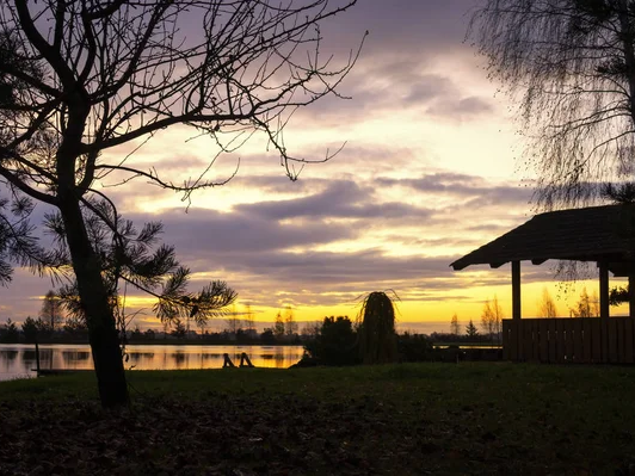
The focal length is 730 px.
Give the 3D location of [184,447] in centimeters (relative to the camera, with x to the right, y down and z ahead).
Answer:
(-127, 200, 692)

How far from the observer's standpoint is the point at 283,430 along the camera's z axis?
8.03 m

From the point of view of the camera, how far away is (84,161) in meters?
9.07

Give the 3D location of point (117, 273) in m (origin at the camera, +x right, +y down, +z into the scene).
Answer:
(-2.27, 0.41, 8.25)

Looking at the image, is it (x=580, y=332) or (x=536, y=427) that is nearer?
(x=536, y=427)

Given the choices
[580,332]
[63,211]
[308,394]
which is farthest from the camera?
[580,332]

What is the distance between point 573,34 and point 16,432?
412 inches

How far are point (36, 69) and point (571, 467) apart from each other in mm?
6898

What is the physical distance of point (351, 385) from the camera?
1383 cm

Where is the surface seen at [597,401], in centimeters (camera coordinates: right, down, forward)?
(422, 247, 1103)

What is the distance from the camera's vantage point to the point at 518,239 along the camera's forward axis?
21.5 m

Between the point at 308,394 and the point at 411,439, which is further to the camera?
the point at 308,394

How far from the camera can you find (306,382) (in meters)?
14.6

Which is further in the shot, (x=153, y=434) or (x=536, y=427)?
(x=536, y=427)

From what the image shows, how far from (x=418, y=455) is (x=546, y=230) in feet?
50.8

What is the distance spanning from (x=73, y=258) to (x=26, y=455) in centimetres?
264

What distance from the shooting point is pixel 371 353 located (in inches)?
859

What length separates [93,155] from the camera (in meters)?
8.84

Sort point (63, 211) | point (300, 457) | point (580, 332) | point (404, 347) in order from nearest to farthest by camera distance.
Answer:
1. point (300, 457)
2. point (63, 211)
3. point (580, 332)
4. point (404, 347)

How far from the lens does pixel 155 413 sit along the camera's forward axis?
8.84m

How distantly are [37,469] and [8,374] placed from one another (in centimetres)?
3567

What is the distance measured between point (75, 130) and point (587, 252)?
14314 millimetres

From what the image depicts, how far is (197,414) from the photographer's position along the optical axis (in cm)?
904
